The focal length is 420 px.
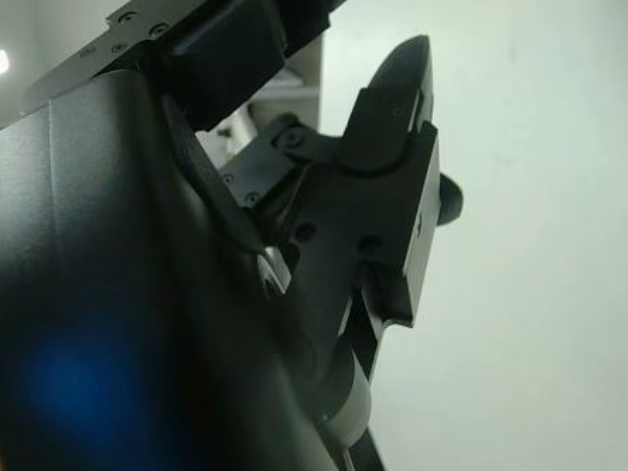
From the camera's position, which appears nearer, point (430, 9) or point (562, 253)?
point (562, 253)

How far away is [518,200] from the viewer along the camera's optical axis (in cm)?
29.7

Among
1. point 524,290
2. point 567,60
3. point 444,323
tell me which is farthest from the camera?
point 444,323

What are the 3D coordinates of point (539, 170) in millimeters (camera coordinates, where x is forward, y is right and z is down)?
(272, 143, -42)

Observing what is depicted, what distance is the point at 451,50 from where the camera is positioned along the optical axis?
1.103 feet

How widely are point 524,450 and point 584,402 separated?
8.8 cm

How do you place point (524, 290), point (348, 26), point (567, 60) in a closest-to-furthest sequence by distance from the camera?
1. point (567, 60)
2. point (524, 290)
3. point (348, 26)

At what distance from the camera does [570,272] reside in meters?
0.266

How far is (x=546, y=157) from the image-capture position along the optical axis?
26.4cm

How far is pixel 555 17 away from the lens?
0.773 feet

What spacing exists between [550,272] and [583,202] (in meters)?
0.054

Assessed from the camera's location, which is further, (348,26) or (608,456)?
(348,26)

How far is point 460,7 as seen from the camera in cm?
31.6

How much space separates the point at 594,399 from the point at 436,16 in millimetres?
300

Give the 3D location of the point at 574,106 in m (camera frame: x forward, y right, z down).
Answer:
(0.236, 0.146, -0.072)

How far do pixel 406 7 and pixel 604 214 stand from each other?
27.0 cm

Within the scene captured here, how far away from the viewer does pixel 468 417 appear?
1.354ft

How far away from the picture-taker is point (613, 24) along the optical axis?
0.204 metres

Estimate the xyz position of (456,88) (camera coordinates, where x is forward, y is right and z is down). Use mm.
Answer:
(340, 117, -121)

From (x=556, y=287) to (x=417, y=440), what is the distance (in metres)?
0.338

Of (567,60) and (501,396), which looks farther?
(501,396)

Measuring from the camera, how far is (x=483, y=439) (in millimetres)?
396

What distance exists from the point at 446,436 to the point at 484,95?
0.347 metres
